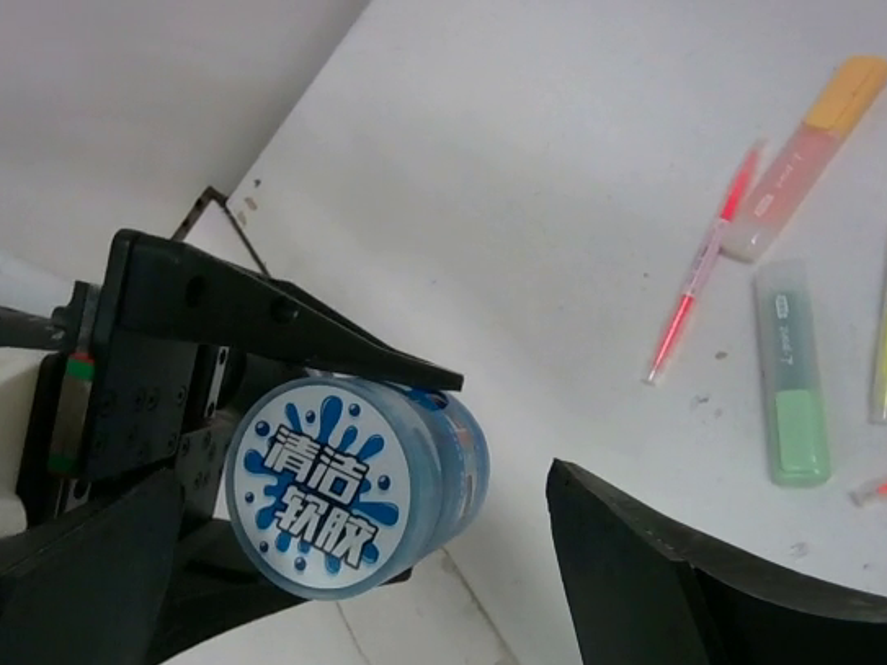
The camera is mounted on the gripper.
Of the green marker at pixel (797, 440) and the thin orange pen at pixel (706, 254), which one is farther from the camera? thin orange pen
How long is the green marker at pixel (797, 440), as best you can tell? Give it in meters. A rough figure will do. 0.12
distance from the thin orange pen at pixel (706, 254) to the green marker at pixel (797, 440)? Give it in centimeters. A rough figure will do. 12
